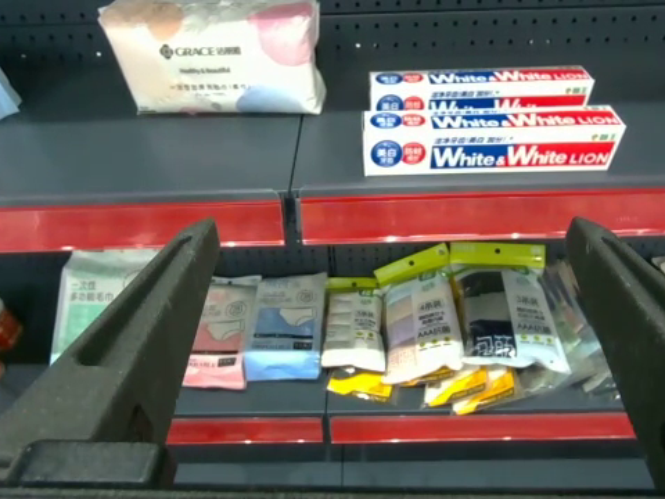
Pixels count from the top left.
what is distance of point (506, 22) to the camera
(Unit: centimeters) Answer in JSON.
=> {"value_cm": 55.7}
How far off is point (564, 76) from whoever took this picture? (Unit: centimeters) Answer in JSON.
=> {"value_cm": 40.8}
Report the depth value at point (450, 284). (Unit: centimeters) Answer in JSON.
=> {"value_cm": 75.4}
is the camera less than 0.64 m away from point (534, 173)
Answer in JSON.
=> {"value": true}
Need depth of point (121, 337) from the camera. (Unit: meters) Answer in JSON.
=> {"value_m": 0.090}
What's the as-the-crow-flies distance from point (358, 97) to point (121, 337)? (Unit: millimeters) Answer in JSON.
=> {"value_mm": 450}
